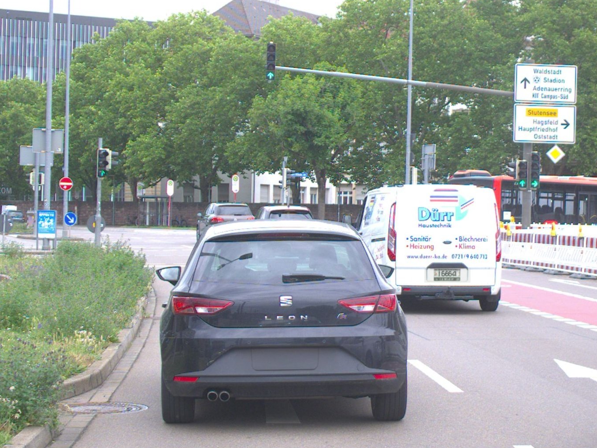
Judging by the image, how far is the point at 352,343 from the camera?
31.3 feet

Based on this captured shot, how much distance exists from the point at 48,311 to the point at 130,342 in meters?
1.16

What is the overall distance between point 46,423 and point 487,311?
568 inches

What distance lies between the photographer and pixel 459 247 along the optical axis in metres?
22.5

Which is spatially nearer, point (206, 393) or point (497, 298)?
point (206, 393)

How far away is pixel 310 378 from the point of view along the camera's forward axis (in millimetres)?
9549

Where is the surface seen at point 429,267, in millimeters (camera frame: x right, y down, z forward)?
(1952, 644, 22460)

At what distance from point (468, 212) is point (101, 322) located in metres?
8.12

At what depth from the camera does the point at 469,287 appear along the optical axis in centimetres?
2250

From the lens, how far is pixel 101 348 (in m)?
14.7

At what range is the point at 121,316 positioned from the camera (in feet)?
52.6

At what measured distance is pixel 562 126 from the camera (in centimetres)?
4575

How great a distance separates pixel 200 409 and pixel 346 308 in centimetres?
115

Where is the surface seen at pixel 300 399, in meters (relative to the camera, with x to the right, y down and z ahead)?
(0.01, 1.11, 9.55)

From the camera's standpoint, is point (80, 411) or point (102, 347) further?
point (102, 347)

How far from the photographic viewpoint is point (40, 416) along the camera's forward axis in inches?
374

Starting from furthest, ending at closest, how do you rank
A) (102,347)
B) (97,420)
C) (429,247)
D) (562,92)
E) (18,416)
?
(562,92)
(429,247)
(102,347)
(97,420)
(18,416)

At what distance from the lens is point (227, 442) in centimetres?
990

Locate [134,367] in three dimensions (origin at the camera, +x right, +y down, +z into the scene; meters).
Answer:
(-1.62, 1.41, 14.87)

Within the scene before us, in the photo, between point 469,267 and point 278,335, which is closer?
point 278,335

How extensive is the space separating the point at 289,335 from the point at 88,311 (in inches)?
267

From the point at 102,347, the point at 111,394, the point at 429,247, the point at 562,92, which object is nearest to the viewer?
the point at 111,394

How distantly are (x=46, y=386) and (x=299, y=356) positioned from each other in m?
1.64
